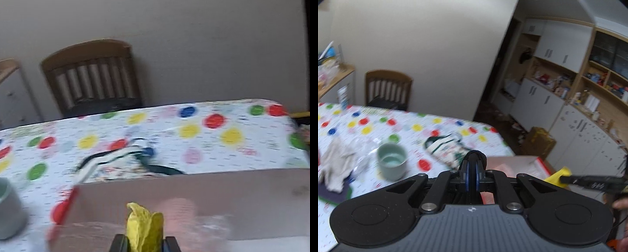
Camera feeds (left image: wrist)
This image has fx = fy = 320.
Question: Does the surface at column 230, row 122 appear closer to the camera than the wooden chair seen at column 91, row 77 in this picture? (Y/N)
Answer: Y.

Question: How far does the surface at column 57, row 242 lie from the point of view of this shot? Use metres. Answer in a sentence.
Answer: The depth is 0.32 m.

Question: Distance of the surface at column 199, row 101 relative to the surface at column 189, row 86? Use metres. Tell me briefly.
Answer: Estimated: 0.09 m.

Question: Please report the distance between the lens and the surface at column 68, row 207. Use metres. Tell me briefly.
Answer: Roughly 0.35 m from the viewpoint.

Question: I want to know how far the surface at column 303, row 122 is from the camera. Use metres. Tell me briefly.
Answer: 1.40 m from the camera.

